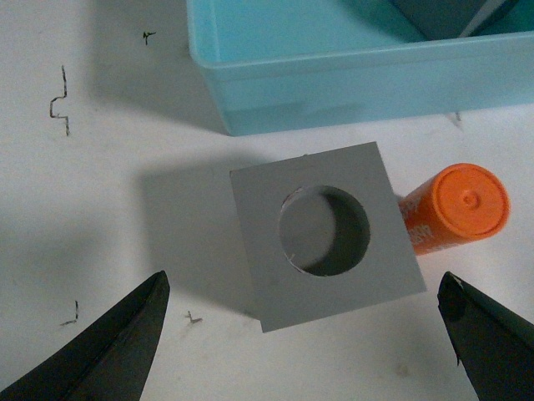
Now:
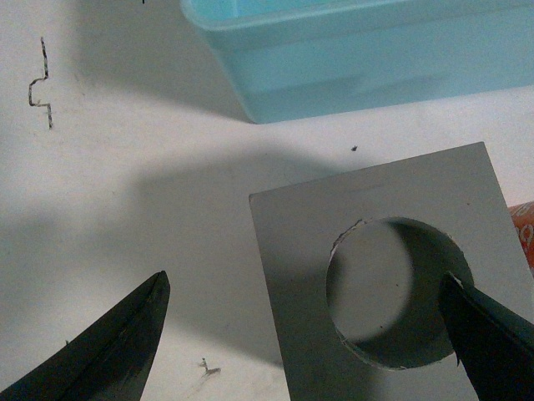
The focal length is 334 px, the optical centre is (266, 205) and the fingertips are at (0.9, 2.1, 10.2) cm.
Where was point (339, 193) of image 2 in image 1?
[287, 170]
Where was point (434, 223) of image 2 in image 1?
[345, 189]
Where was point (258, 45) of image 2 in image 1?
[237, 79]
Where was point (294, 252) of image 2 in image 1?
[258, 207]
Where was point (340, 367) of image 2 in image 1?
[287, 276]
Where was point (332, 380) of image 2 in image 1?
[282, 285]
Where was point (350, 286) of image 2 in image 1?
[295, 234]
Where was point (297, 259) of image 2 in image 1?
[260, 211]
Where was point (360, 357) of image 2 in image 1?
[299, 270]
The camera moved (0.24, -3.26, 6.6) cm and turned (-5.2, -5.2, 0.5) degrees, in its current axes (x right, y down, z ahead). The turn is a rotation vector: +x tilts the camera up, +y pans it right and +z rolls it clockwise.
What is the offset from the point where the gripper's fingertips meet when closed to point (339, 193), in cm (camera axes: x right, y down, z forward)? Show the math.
In image 1: (287, 170)
Lens distortion: small
Without the rotation = (287, 170) rotated by (5.2, 5.2, -0.5) degrees = (318, 138)
Shift in y = 138 - 193 = -55 px
Pixels from centre = 138 - 205 = -67 px
Depth = (focal length * move down - pixels from centre * move ahead) / shift = (334 * (-3.26) - (-67) * 6.6) / (-55) = (-1088.84 - (-442.2)) / (-55) = -646.64 / (-55) = 11.8 cm
Right of the camera = (x - centre x) * depth / focal length = (339 - 266) * 11.8 / 334 = 2.6 cm
Down from the camera = (y - centre y) * depth / focal length = (193 - 205) * 11.8 / 334 = -0.4 cm
From the fingertips = (right, down, depth) - fingertips = (2.6, -0.4, 11.8) - (0.9, 2.1, 10.2) = (1.7, -2.5, 1.6) cm
Would closing now pinch that exact spot? no
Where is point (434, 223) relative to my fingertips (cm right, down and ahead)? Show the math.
In image 1: (345, 189)
Lens distortion: small
Without the rotation = (345, 189) rotated by (5.2, 5.2, -0.5) degrees = (378, 157)
Shift in y = 157 - 223 = -66 px
Pixels from centre = 157 - 205 = -48 px
Depth = (focal length * move down - pixels from centre * move ahead) / shift = (334 * (-3.26) - (-48) * 6.6) / (-66) = (-1088.84 - (-316.8)) / (-66) = -772.04 / (-66) = 11.7 cm
Right of the camera = (x - centre x) * depth / focal length = (434 - 266) * 11.7 / 334 = 5.9 cm
Down from the camera = (y - centre y) * depth / focal length = (223 - 205) * 11.7 / 334 = 0.6 cm
From the fingertips = (right, down, depth) - fingertips = (5.9, 0.6, 11.7) - (0.9, 2.1, 10.2) = (5.0, -1.5, 1.5) cm
Would closing now pinch that exact spot? no
